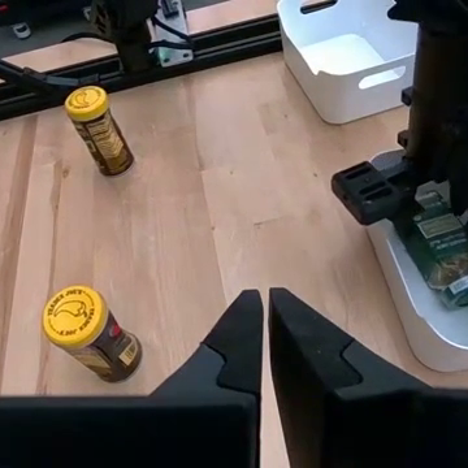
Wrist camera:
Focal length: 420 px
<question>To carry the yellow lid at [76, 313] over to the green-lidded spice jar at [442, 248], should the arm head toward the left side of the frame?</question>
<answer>no</answer>
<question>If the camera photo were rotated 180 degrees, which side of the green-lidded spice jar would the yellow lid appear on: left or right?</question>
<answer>right</answer>
